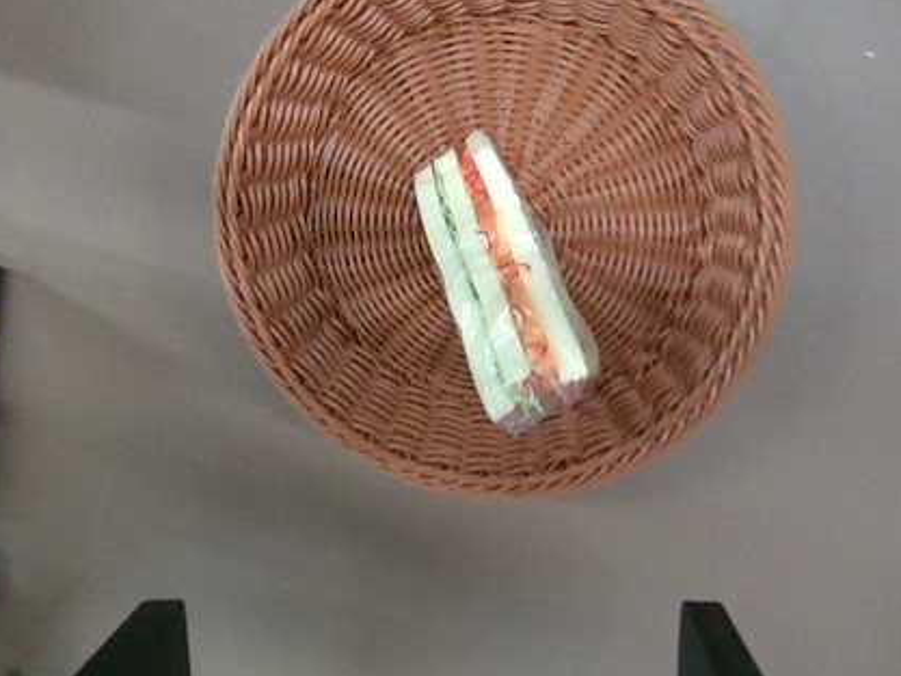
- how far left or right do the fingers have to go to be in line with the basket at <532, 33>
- Right: 29 mm
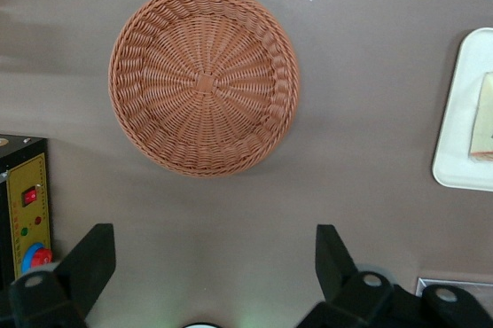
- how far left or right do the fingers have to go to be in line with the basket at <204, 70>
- Left: 50 mm
